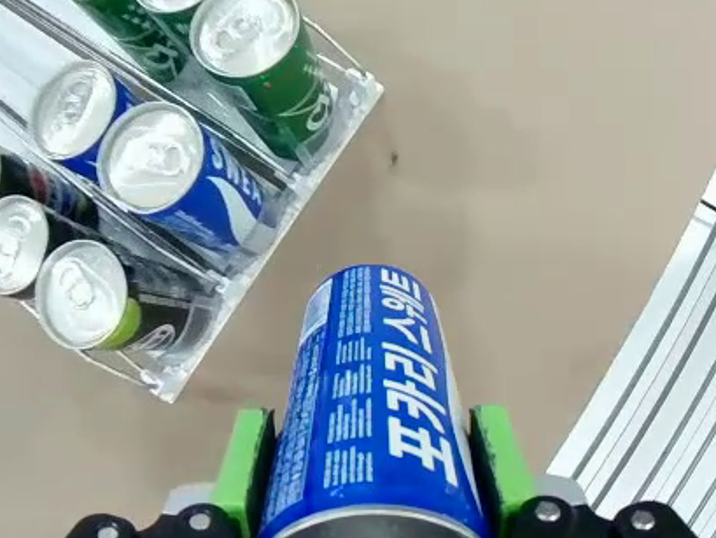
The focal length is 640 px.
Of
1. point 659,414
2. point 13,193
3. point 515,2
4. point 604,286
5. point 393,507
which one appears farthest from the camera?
point 659,414

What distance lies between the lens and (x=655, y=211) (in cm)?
37.3

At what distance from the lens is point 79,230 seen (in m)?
0.32

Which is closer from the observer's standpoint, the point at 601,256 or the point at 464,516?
the point at 464,516

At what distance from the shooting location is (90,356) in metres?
0.41

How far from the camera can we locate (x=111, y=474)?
15.62 inches

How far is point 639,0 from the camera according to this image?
39.2cm

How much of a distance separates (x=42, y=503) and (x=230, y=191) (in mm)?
285

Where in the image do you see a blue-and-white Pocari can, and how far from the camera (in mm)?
[370, 421], 125 mm

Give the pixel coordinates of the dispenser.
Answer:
(338, 97)

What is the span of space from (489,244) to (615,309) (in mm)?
89

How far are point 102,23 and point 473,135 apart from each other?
0.783ft

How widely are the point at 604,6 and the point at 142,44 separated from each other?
31.2cm

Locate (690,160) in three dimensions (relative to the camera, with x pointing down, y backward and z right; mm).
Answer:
(-70, -374, 220)

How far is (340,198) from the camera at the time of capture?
15.78 inches

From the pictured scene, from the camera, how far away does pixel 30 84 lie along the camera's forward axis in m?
0.44

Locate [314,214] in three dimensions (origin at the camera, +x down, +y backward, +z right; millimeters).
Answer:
(-35, -401, -28)

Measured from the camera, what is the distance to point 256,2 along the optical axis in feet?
0.90

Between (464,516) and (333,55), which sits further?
(333,55)
